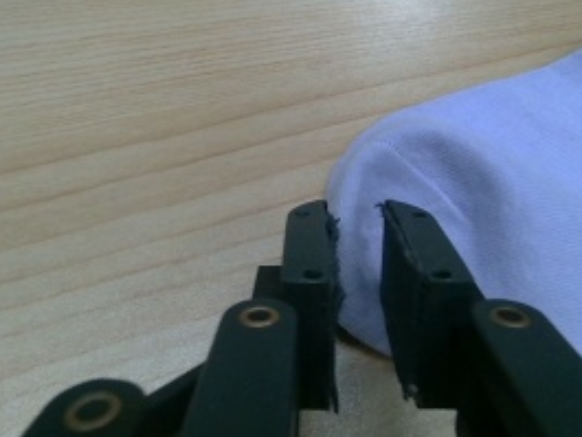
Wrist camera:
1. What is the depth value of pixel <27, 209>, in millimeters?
120 mm
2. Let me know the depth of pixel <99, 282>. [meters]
0.112 m
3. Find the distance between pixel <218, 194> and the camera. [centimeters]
12.4 cm
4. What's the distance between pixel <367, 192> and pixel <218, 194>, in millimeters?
41 mm
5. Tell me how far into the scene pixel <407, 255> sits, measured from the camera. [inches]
3.1 in
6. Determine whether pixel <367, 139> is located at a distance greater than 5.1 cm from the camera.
yes
